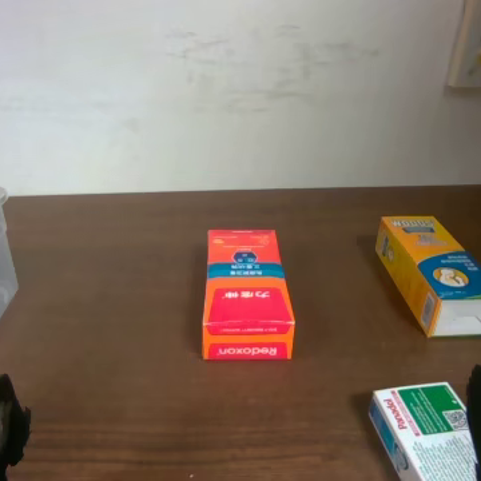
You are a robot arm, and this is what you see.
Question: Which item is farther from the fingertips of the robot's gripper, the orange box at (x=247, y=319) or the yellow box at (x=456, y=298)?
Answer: the yellow box

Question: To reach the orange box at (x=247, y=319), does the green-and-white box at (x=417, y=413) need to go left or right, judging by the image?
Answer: left

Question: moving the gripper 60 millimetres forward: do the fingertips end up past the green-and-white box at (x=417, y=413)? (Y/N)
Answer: N

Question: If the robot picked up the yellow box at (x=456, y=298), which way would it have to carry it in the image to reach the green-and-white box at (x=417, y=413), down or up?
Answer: down

